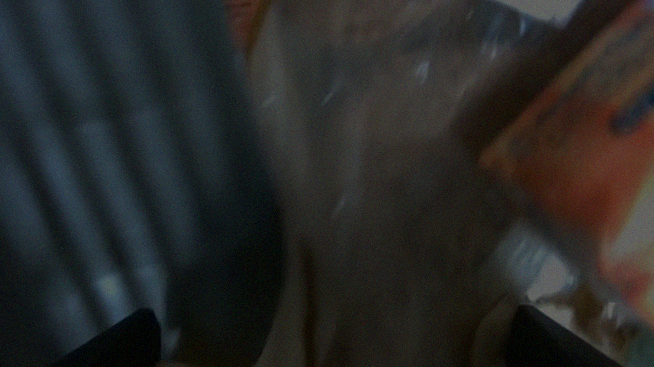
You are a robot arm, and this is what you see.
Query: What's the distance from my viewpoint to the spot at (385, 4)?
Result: Roughly 8.9 cm.
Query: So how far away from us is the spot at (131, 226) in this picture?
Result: Estimated at 9.5 cm.
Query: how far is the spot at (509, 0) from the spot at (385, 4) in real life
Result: My estimate is 2.8 cm.
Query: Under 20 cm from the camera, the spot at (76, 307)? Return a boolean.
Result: True
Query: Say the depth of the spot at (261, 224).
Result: 9.7 cm, roughly.
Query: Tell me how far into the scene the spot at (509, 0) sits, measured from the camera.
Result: 8.9 cm from the camera.
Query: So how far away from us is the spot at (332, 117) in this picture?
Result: 9.3 cm, roughly.
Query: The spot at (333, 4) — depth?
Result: The camera is 8.9 cm from the spot at (333, 4).
